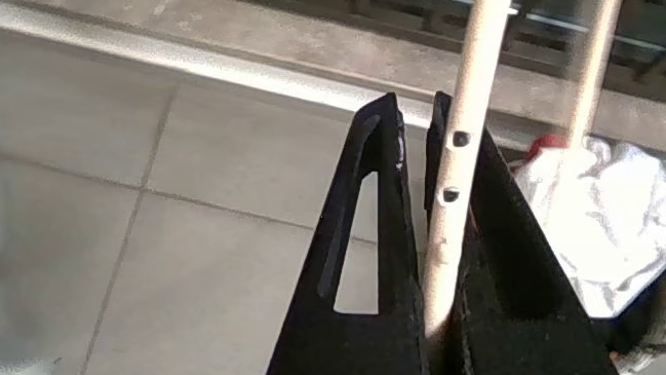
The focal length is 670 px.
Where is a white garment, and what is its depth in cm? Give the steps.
Pixel: (616, 226)
Endpoints: (579, 149), (650, 282)
Apparent span = sqrt((650 - 579)**2 + (282 - 149)**2) = 151 px
True span ~ 22.5 cm
Distance from the camera = focal length * true span / apparent span = 670 * 22.5 / 151 = 99.8 cm
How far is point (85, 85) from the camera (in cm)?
142.0
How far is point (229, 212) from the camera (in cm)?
137.1
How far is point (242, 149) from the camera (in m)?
1.407
